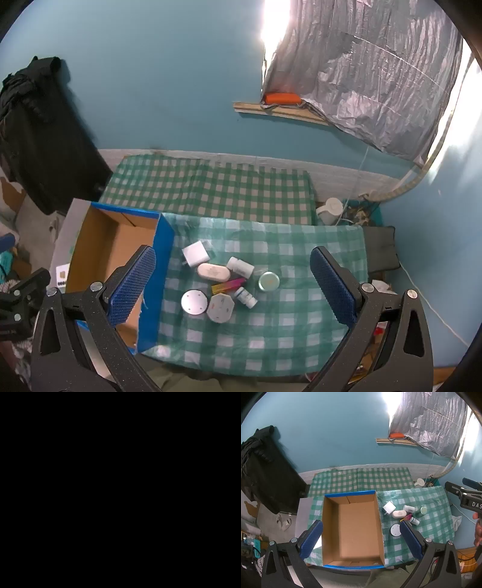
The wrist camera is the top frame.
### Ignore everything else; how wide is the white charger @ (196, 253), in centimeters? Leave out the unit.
5.3

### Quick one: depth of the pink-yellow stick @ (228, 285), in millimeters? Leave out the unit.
382

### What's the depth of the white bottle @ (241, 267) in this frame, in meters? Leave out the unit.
0.388

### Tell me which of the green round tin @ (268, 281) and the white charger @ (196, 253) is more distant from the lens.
white charger

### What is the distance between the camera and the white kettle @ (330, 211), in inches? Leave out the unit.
38.6

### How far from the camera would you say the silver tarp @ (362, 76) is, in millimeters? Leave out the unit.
496

